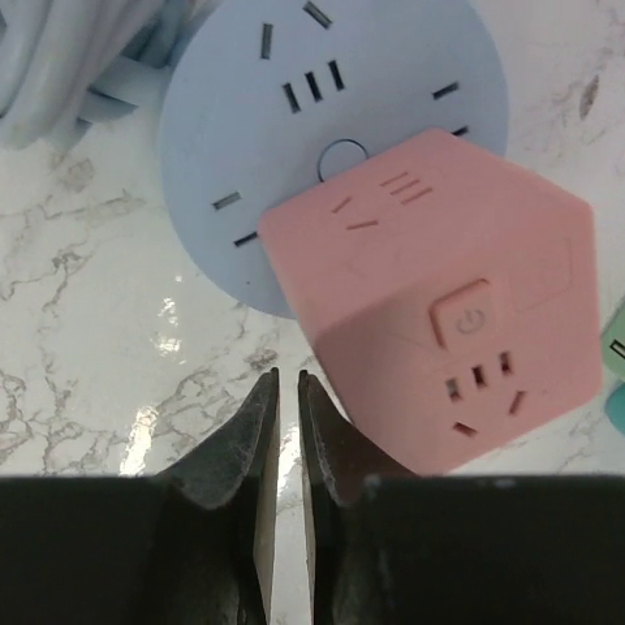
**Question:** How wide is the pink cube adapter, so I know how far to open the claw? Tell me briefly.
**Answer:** 2.2 inches wide.

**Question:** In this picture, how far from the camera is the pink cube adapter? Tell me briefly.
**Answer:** Maybe 3.7 inches.

